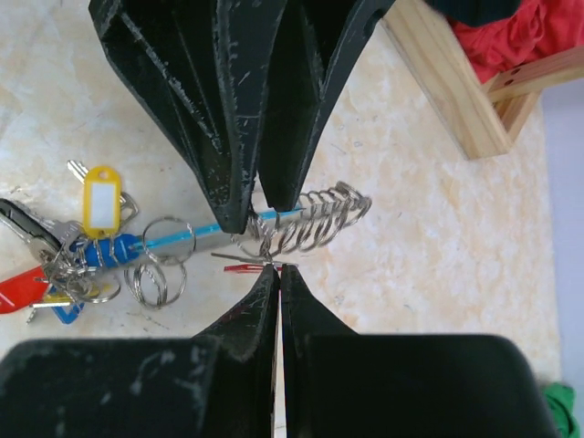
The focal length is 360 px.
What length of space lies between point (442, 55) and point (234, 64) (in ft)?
1.15

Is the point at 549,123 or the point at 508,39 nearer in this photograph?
the point at 508,39

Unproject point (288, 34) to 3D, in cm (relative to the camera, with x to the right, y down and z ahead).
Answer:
(-0.1, -5.9, 11.2)

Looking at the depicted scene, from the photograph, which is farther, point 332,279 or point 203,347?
point 332,279

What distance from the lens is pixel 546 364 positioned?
55.3 cm

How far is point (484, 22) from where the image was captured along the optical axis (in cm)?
31.6

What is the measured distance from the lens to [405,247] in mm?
390

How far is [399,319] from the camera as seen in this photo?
385mm

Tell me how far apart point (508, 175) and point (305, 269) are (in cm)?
35.9

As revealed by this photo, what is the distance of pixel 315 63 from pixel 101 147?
0.19m

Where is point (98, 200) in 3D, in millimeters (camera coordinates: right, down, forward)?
(-129, -14, 236)

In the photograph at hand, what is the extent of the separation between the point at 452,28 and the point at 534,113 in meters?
0.28

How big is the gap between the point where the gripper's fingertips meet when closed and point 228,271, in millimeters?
145

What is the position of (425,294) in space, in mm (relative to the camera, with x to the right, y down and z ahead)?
(153, 83, 407)

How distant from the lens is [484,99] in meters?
0.38

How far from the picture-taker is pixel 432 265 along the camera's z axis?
16.30 inches

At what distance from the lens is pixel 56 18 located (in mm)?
227

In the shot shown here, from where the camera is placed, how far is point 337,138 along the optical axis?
343 millimetres

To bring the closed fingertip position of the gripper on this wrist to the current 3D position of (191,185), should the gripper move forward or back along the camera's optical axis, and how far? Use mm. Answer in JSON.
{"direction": "forward", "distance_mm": 122}

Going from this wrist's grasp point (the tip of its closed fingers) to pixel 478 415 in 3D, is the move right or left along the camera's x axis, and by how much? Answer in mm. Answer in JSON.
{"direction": "right", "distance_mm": 20}

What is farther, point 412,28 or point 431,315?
point 431,315

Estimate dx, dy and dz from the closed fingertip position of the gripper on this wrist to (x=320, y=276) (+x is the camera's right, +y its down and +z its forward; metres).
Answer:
(0.030, 0.030, 0.183)

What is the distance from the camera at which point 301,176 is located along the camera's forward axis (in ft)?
0.45

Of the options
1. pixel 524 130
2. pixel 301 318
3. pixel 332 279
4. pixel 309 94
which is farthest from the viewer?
pixel 524 130

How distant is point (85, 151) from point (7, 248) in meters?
0.07

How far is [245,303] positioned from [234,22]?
0.07m

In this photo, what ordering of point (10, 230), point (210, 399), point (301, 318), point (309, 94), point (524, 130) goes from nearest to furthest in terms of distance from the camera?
point (210, 399) < point (301, 318) < point (309, 94) < point (10, 230) < point (524, 130)
